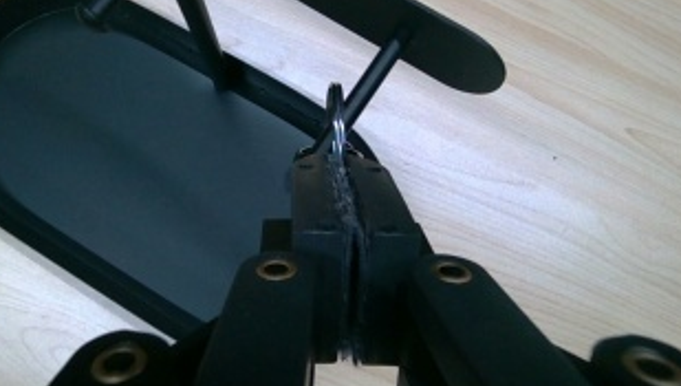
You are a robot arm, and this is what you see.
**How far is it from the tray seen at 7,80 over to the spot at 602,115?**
They're about 390 mm apart.

